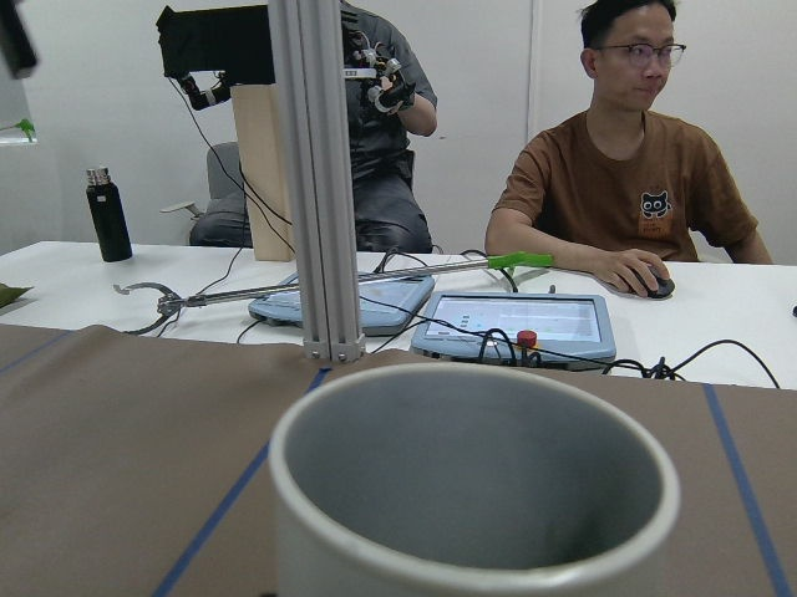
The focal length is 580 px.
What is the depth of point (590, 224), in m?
1.41
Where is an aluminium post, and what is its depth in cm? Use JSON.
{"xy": [318, 174], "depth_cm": 58.3}
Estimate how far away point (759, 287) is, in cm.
107.7
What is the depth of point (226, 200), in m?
1.63
